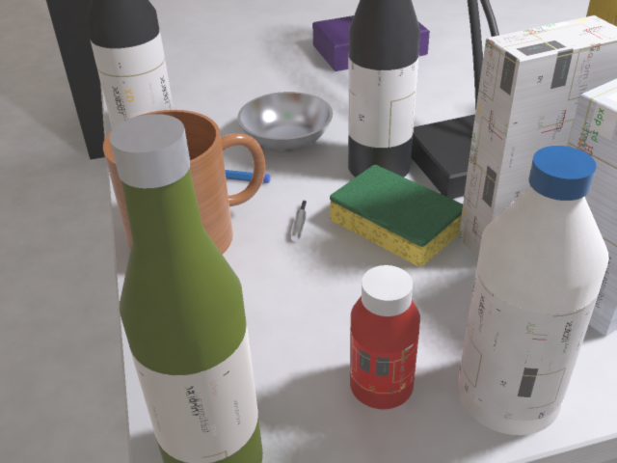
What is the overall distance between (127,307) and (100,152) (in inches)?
68.79

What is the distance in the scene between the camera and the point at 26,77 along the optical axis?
2.40 meters

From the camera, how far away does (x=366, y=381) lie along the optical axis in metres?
0.43

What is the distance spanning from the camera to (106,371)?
1.37 meters

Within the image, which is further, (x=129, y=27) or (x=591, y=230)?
(x=129, y=27)

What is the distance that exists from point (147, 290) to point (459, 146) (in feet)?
1.34

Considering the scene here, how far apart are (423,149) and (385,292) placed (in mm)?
273

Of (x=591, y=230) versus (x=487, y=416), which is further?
(x=487, y=416)

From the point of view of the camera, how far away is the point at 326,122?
2.213ft

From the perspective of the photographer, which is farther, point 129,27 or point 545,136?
point 129,27

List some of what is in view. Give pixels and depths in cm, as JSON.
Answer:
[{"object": "bottle", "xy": [182, 306], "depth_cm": 30.9}]

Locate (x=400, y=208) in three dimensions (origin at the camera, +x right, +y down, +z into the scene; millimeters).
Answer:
(76, -19, 567)

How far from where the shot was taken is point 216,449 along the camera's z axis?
371mm

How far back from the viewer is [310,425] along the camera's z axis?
44.0 centimetres

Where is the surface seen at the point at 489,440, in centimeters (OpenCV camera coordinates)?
(11.2, 13.0, 42.7)

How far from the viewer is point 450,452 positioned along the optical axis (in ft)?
1.38

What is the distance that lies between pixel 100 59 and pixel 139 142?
0.41 meters

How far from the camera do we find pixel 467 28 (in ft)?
2.99
